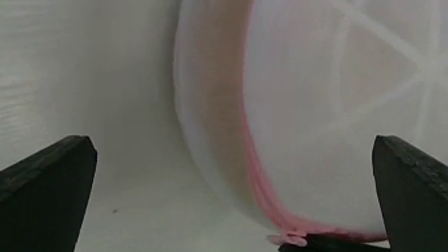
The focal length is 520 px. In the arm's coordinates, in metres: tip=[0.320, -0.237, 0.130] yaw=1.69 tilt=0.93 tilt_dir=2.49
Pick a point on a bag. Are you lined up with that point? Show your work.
Bag: at (354, 67)
Going straight down, the gripper lands at: (59, 74)
Error right in the image ≈ 0.081 m
Error up in the image ≈ 0.007 m
Image right, in the arm's axes = (cos(yaw), sin(yaw)) = (cos(1.69), sin(1.69)) = (-0.119, 0.993)
Image up, in the arm's axes = (-sin(yaw), cos(yaw)) = (-0.993, -0.119)
Move = error right · image right + error up · image up = 0.081 · (-0.119, 0.993) + 0.007 · (-0.993, -0.119) = (-0.017, 0.080) m
New position = tip + move = (0.320, -0.237) + (-0.017, 0.080) = (0.303, -0.157) m
Length of the move = √((-0.017)² + 0.080²) = 0.082 m
Lined up (within 0.02 m)? 0.082 ≥ 0.02, so no
